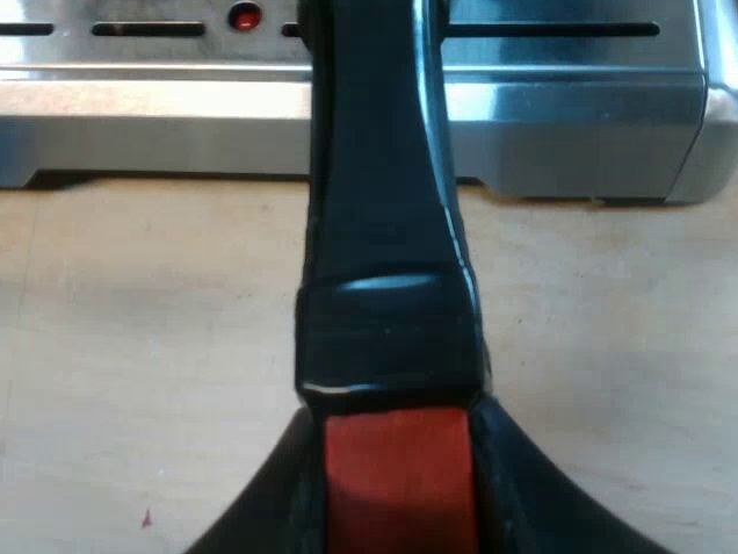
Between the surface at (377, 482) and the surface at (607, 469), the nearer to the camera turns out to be the surface at (377, 482).
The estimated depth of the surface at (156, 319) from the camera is 26 centimetres.
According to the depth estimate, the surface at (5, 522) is 24 centimetres from the camera.
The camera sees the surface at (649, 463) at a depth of 23 centimetres.
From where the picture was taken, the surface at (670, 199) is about 24 centimetres away.
